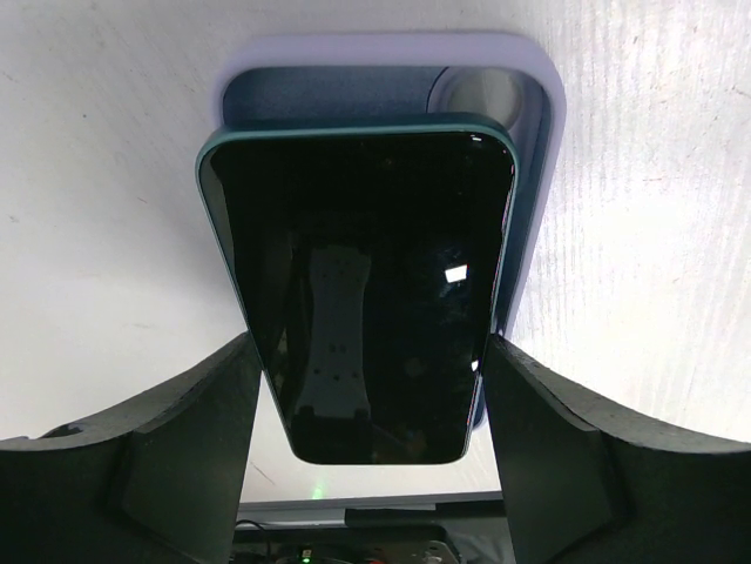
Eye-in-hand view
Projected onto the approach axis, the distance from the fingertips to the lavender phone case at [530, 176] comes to 1.1 cm.
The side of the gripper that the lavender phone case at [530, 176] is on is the right.
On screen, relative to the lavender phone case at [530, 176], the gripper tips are lower.
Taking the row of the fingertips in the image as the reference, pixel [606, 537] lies below it.
